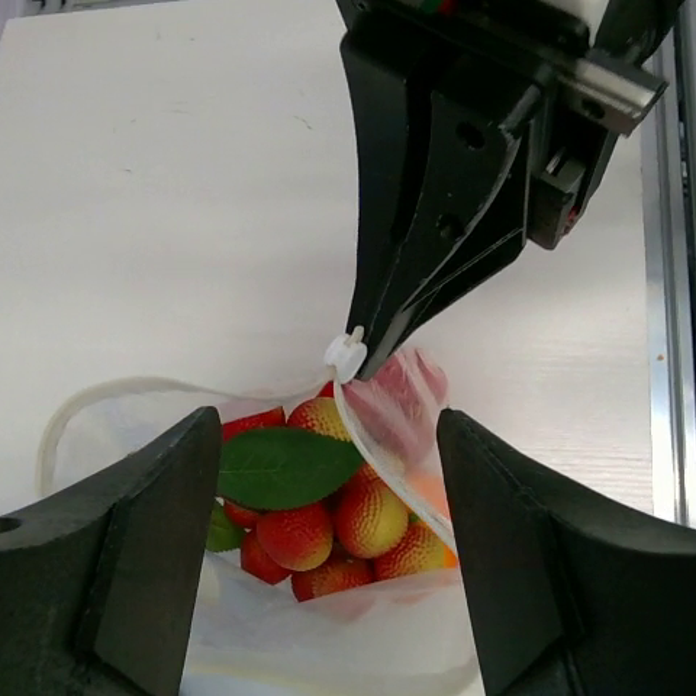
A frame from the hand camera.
> Where does the green leaf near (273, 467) lie, in inches, relative to the point between the gripper's closed fingertips? Use camera axes x right, y down, z forward.
(-1.2, 1.3, 4.3)
> Position of the food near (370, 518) w.r.t. the fingertips, camera axes x right, y down, z forward, in inches.
(0.6, 2.3, 4.6)
